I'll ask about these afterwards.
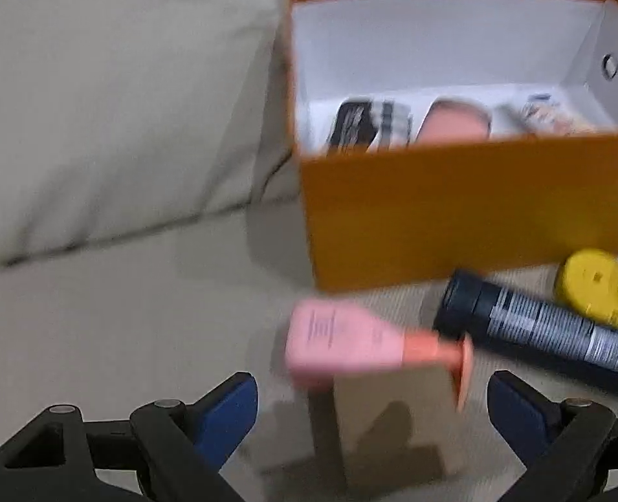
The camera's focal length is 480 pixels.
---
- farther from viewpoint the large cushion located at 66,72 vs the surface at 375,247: The large cushion located at 66,72.
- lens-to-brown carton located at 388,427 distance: 19.4 cm.
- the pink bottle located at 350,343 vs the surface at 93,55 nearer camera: The pink bottle located at 350,343.
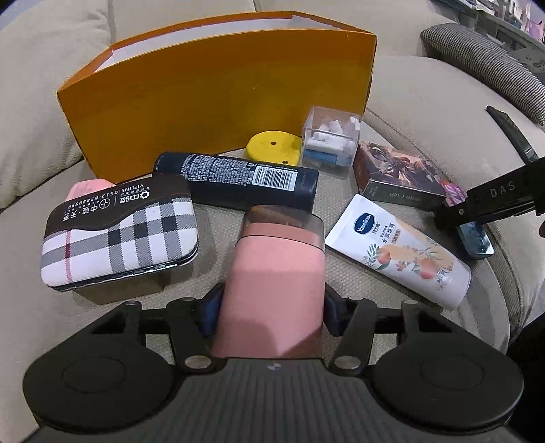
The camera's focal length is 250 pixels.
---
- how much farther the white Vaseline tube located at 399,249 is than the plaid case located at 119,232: 3.8 cm.
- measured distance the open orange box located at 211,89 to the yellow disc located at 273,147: 7.4 cm.
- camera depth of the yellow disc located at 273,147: 21.5 cm.
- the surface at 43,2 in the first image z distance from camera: 30.7 cm.
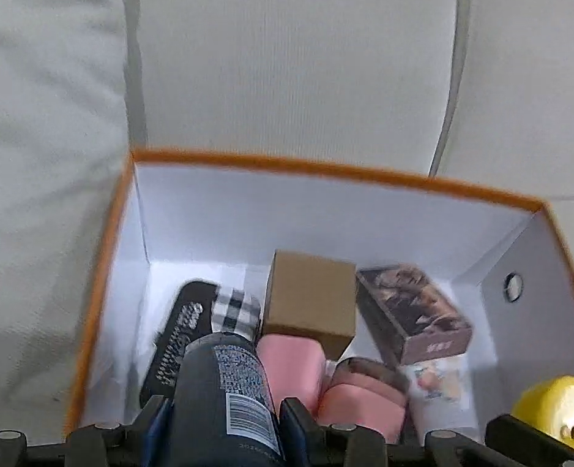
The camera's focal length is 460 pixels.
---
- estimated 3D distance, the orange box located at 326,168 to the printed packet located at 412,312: 11.1 cm.
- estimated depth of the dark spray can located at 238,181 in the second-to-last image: 17.7 cm.
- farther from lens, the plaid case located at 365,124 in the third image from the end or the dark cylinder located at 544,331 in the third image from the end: The plaid case.
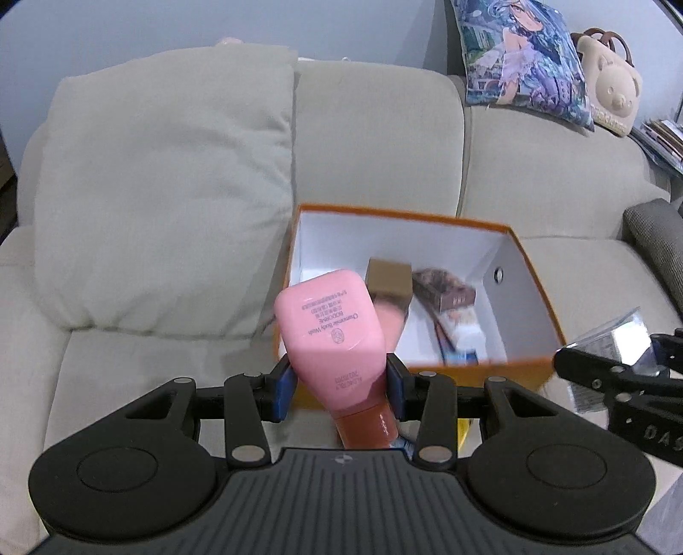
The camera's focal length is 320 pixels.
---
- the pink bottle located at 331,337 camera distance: 12.6 cm.
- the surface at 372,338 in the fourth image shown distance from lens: 12.7 cm.
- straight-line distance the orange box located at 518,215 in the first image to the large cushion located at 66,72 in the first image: 33.1 cm.
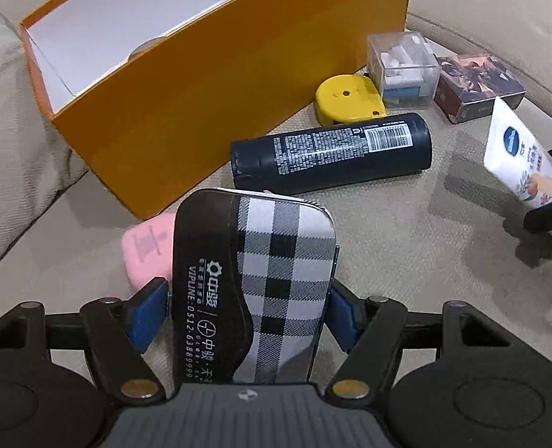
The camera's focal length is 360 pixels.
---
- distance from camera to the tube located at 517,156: 15.9 cm.
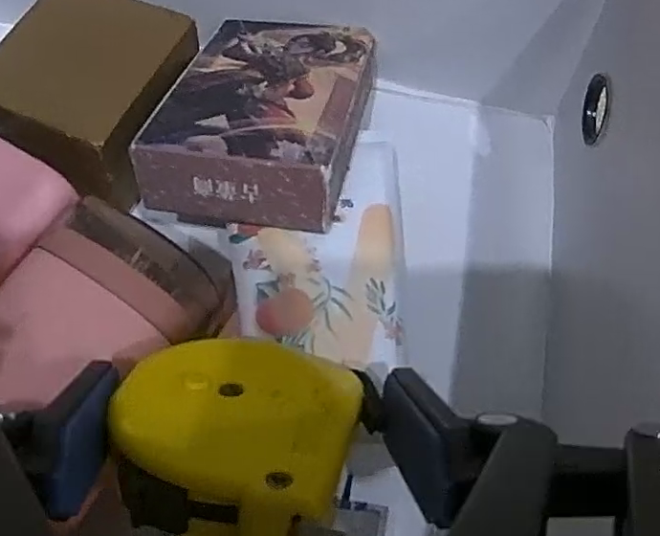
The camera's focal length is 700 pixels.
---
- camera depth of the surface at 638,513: 7.1 cm.
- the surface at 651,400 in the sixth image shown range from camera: 14.0 cm.
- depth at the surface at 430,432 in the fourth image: 6.9 cm.
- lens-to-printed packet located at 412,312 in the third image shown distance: 29.4 cm.
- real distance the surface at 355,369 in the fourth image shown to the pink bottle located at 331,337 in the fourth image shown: 1.7 cm.
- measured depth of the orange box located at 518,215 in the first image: 24.3 cm.
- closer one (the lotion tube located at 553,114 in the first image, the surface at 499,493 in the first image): The surface at 499,493 in the first image.
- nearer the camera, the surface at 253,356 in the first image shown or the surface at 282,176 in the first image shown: The surface at 253,356 in the first image shown.
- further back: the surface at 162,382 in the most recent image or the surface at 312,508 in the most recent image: The surface at 162,382 in the most recent image.
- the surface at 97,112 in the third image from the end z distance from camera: 28.6 cm.
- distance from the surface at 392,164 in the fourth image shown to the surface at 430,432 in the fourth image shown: 49.6 cm.
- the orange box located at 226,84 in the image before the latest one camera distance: 20.1 cm.
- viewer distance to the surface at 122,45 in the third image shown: 29.0 cm.
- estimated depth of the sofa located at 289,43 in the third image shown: 37.6 cm.
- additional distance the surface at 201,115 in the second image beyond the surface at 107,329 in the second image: 11.8 cm.
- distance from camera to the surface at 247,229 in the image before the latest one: 10.9 cm.
